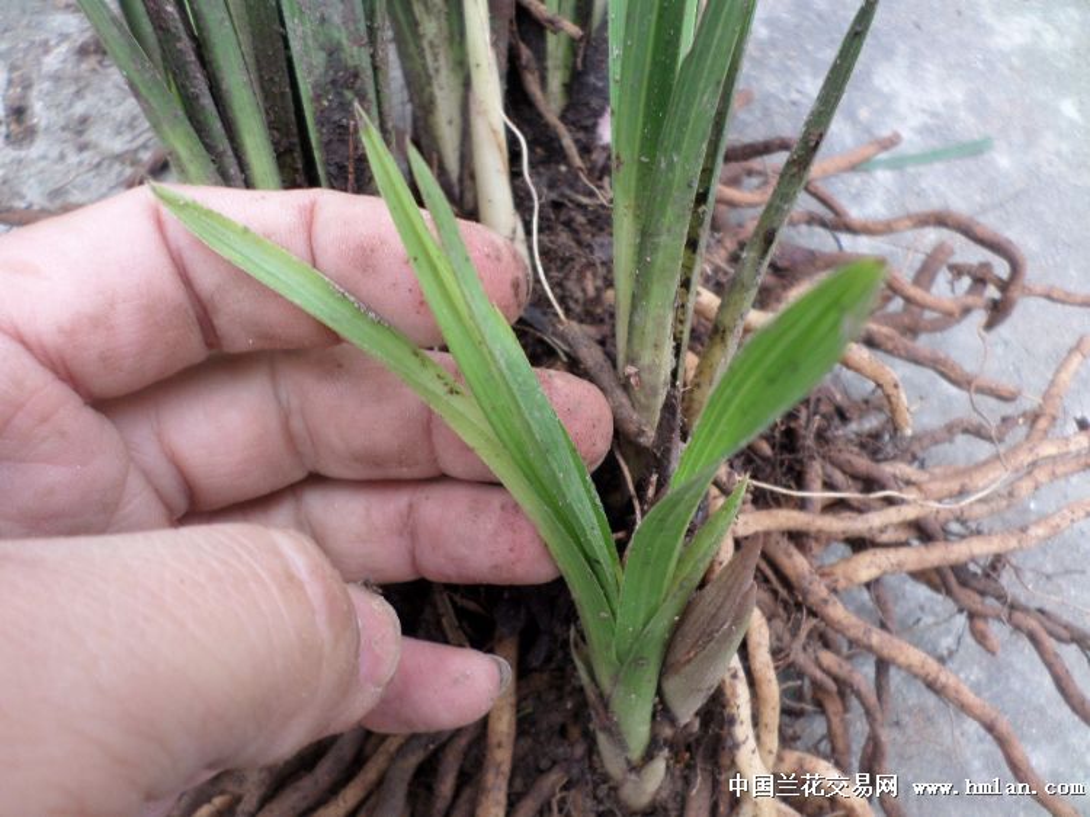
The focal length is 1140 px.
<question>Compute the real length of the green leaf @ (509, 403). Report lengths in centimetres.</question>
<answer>10.1 cm.</answer>
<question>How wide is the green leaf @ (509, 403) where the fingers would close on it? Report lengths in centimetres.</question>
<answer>1.0 cm.</answer>
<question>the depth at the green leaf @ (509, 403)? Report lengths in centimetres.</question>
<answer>18.7 cm.</answer>
